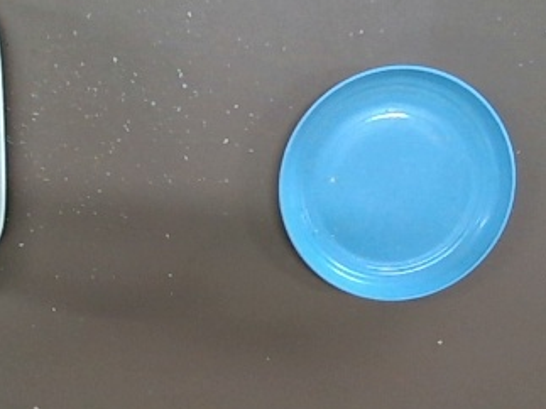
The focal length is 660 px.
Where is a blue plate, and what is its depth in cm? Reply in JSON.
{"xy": [398, 174], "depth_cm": 56.0}
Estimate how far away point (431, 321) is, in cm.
60.4
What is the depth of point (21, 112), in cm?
53.9
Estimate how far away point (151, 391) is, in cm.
61.1
